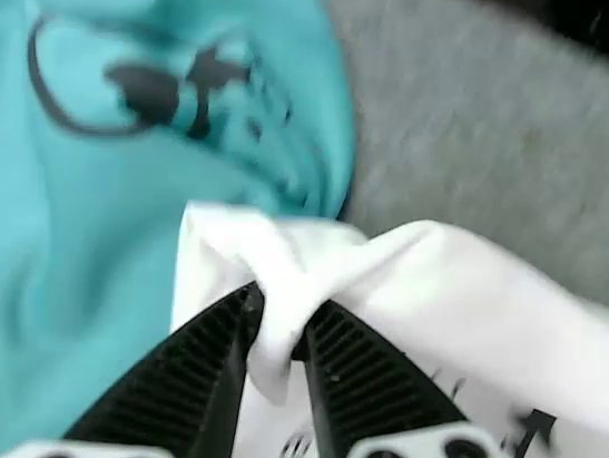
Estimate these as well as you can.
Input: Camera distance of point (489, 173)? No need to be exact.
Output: 0.24 m
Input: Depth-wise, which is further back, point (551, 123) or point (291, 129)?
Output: point (551, 123)
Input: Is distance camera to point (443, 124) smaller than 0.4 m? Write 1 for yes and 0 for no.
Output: 1
